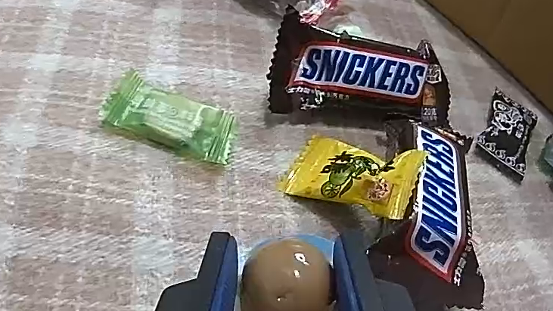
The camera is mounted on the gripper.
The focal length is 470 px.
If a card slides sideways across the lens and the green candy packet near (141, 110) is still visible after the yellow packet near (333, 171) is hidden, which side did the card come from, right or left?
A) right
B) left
A) right
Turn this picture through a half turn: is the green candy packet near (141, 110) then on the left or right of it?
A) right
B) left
A) right
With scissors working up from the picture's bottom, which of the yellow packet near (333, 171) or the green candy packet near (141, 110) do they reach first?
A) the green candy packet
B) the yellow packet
B) the yellow packet
